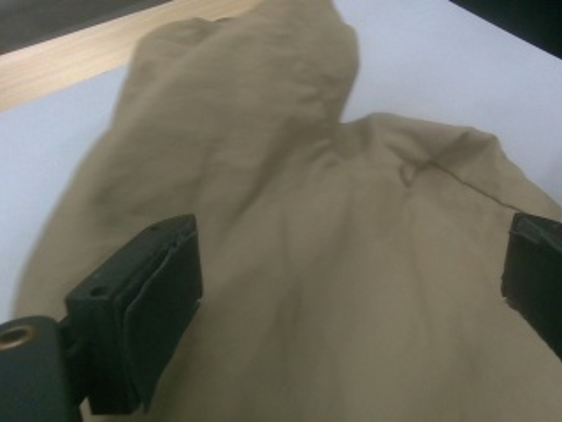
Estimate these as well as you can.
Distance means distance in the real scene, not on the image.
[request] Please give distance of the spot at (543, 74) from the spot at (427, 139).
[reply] 22.7 cm
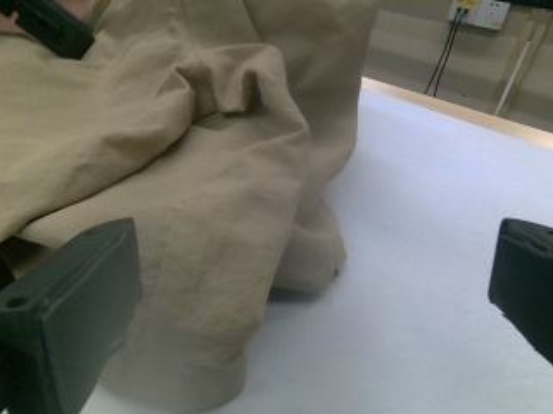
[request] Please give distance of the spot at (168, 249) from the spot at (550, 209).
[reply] 26.6 cm
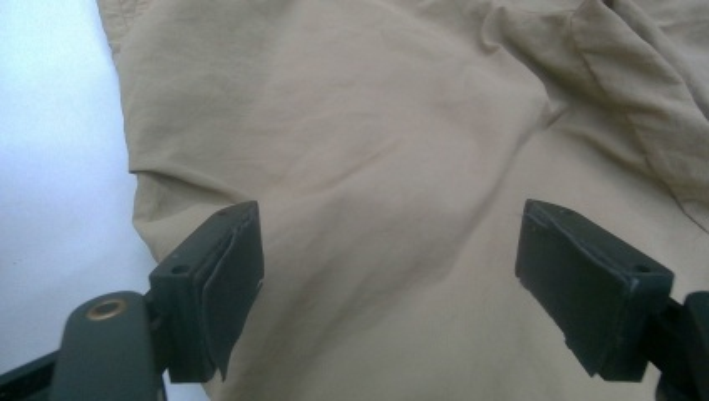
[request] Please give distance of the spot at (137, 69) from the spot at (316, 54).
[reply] 10.8 cm
